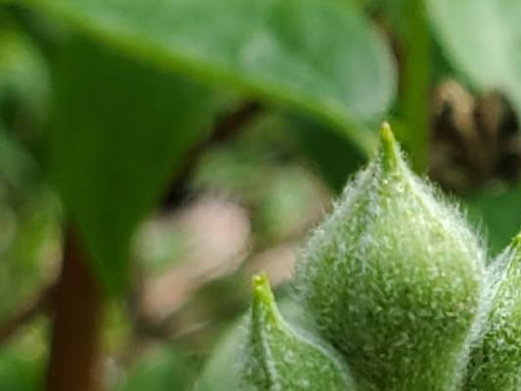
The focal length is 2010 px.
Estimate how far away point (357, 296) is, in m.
0.060
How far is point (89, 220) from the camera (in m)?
0.117
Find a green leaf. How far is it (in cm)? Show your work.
Location: (117, 144)
Edges: (107, 287), (124, 56)
Size in the image = sqrt((124 - 107)^2 + (287 - 56)^2) = 232 px
Physical size ≈ 1.4 cm
Distance = focal length * physical size / size in the image = 2010 * 1.4 / 232 = 12.1 cm
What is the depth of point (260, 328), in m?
0.060
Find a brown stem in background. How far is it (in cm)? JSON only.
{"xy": [73, 331], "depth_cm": 12.9}
